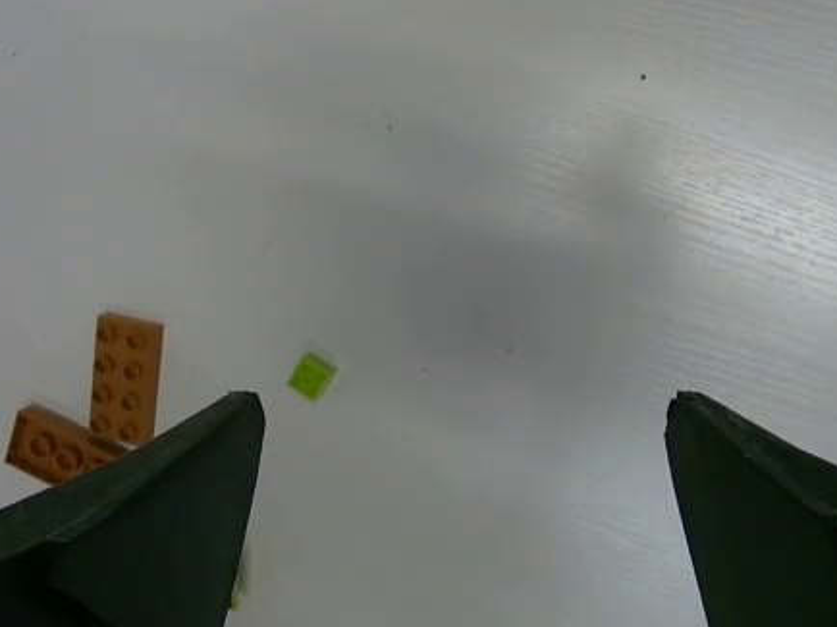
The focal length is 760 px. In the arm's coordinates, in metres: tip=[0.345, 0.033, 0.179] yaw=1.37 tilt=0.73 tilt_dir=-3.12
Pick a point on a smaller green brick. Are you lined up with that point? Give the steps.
Smaller green brick: at (315, 373)
Going straight down, the gripper lands at: (552, 283)
Gap right in the picture ≈ -0.110 m
Gap up in the picture ≈ -0.044 m
Picture right, in the arm's axes = (cos(yaw), sin(yaw)) = (cos(1.37), sin(1.37)) = (0.199, 0.980)
Picture up, in the arm's axes = (-sin(yaw), cos(yaw)) = (-0.980, 0.199)
Move = gap right * picture right + gap up * picture up = -0.110 * (0.199, 0.980) + (-0.044) * (-0.980, 0.199) = (0.021, -0.117) m
Target = tip + move = (0.345, 0.033) + (0.021, -0.117) = (0.366, -0.084) m
Length of the move = sqrt(0.021^2 + (-0.117)^2) = 0.119 m
Lined up (within 0.02 m)? 0.119 >= 0.02, so no
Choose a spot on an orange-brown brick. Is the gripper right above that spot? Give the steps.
Orange-brown brick: at (126, 344)
Going straight down, the gripper lands at: (552, 283)
Gap right in the picture ≈ -0.207 m
Gap up in the picture ≈ -0.032 m
Picture right, in the arm's axes = (cos(yaw), sin(yaw)) = (cos(1.37), sin(1.37)) = (0.199, 0.980)
Picture up, in the arm's axes = (-sin(yaw), cos(yaw)) = (-0.980, 0.199)
Move = gap right * picture right + gap up * picture up = -0.207 * (0.199, 0.980) + (-0.032) * (-0.980, 0.199) = (-0.010, -0.209) m
Target = tip + move = (0.345, 0.033) + (-0.010, -0.209) = (0.335, -0.176) m
Length of the move = sqrt((-0.010)^2 + (-0.209)^2) = 0.209 m
Lined up (within 0.02 m)? 0.209 >= 0.02, so no
